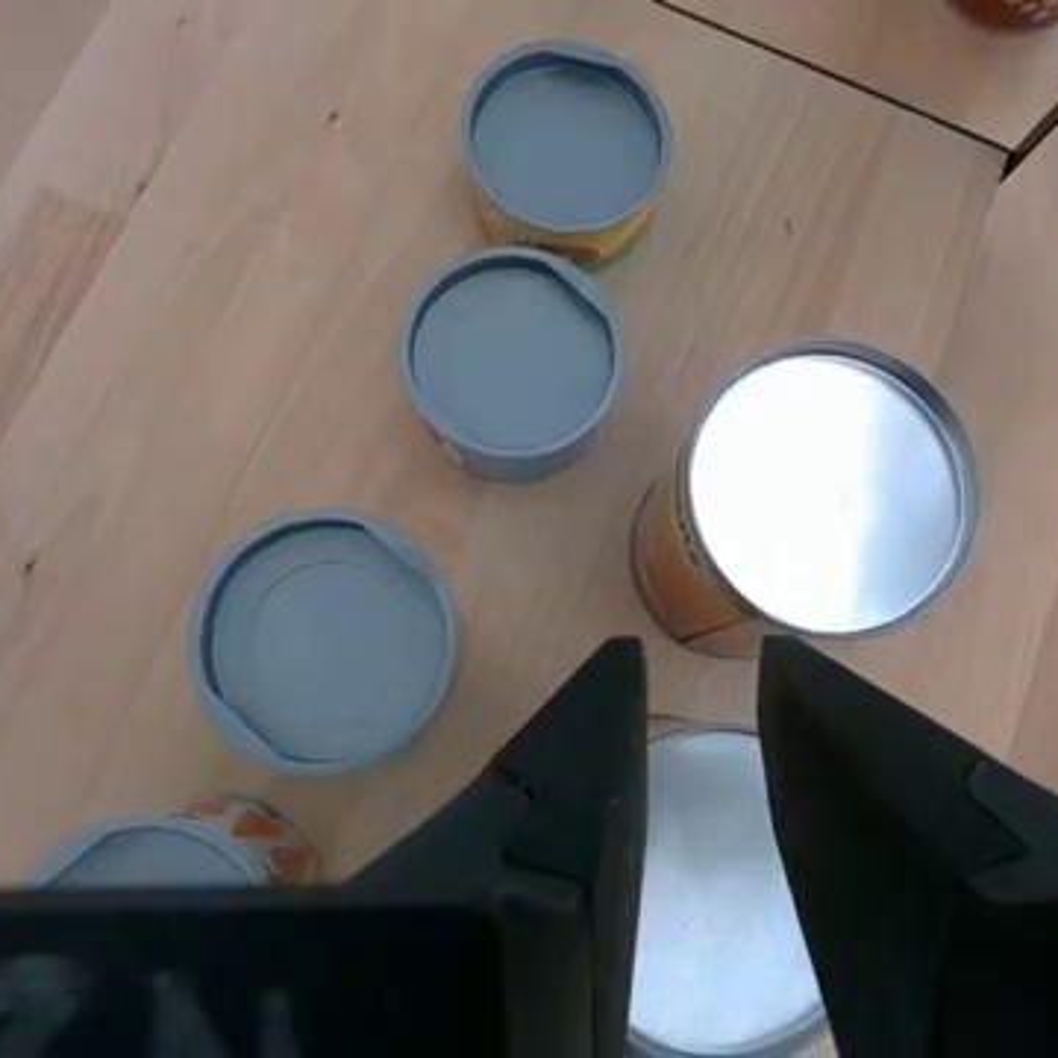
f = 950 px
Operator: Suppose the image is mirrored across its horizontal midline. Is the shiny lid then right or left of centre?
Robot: right
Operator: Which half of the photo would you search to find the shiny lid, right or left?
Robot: right
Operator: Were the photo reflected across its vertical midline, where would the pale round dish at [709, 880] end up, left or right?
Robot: left
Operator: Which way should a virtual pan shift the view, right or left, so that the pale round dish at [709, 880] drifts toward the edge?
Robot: left
